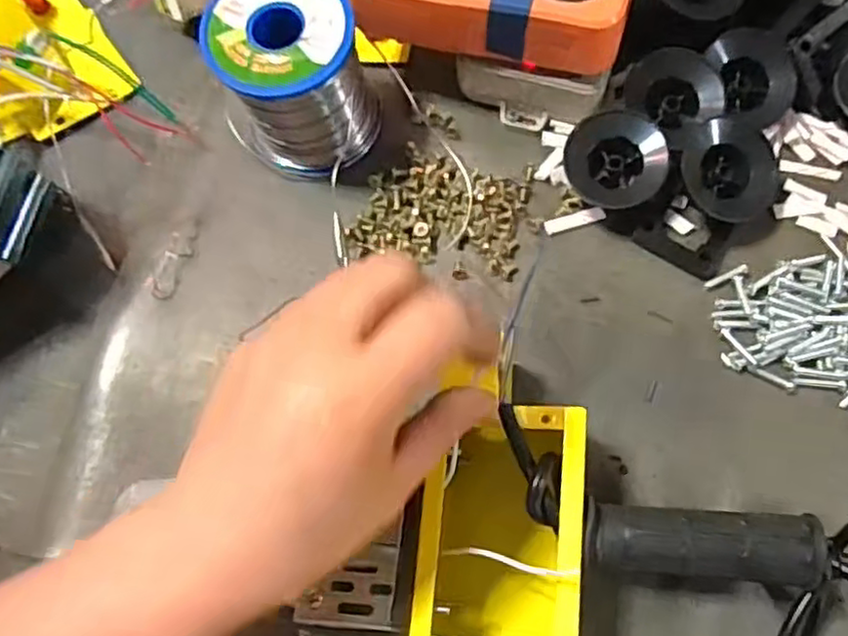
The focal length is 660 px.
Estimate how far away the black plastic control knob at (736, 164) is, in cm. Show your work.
Opposite edges: (729, 116), (729, 225)
Actual size ≈ 5.2 cm
Size in pixels = 225 - 116 = 109 px
Distance from the camera = focal length · actual size / size in pixels = 660 · 5.2 / 109 = 31.5 cm
